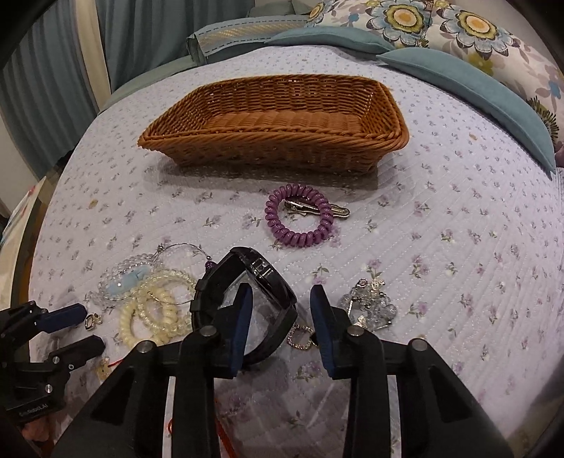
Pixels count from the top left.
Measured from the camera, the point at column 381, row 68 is 47 centimetres away.
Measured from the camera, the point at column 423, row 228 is 16 centimetres away.
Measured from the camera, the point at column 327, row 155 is 17 centimetres away.
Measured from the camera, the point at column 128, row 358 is 5 centimetres away.
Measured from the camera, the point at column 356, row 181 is 20 centimetres away.
